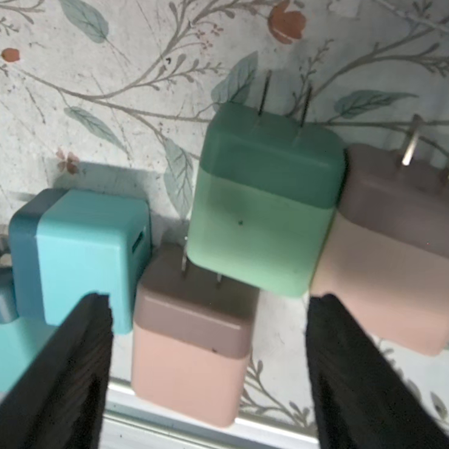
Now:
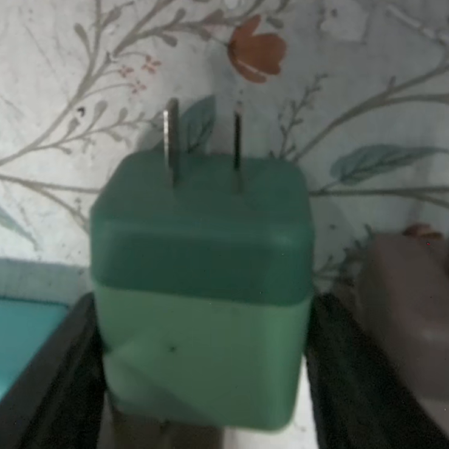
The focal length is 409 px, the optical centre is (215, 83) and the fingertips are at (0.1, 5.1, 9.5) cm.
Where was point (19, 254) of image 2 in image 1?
[117, 162]
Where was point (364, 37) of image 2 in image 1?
[358, 15]
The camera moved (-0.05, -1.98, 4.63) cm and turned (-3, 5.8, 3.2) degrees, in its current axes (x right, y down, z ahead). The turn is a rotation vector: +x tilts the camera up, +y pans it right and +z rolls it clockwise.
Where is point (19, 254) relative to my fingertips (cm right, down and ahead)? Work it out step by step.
Match in image 1: (117, 162)
Lens distortion: small
Without the rotation = (117, 162) rotated by (3, -5.8, -3.2) degrees = (77, 149)
Disparity in y = 149 - 254 = -105 px
Pixels from centre = 149 - 83 = 66 px
Depth = (focal length × move down - pixels from centre × move ahead) / disparity = (409 × (-1.98) - 66 × 4.63) / (-105) = (-809.82 - 305.58) / (-105) = -1115.4 / (-105) = 10.6 cm
Right of the camera ≈ -5.1 cm
Down from the camera ≈ 4.2 cm
Offset = (right, down, depth) - fingertips = (-5.1, 4.2, 10.6) - (0.1, 5.1, 9.5) = (-5.2, -0.9, 1.1) cm
Is that point where the fingertips would close? no
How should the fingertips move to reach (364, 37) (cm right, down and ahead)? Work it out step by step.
Match in image 1: (358, 15)
Lens distortion: small
Without the rotation = (358, 15) rotated by (3, -5.8, -3.2) degrees = (310, -12)
Disparity in x = 310 - 364 = -54 px
Pixels from centre = 310 - 215 = 95 px
Depth = (focal length × move right - pixels from centre × move ahead) / disparity = (409 × (-0.05) - 95 × 4.63) / (-54) = (-20.45 - 439.85) / (-54) = -460.3 / (-54) = 8.5 cm
Right of the camera = (x - centre x) × depth / focal length = (364 - 215) × 8.5 / 409 = 3.1 cm
Down from the camera = (y - centre y) × depth / focal length = (37 - 83) × 8.5 / 409 = -1.0 cm
Offset = (right, down, depth) - fingertips = (3.1, -1.0, 8.5) - (0.1, 5.1, 9.5) = (3.0, -6.1, -1.0) cm
Is that point where the fingertips would close? no
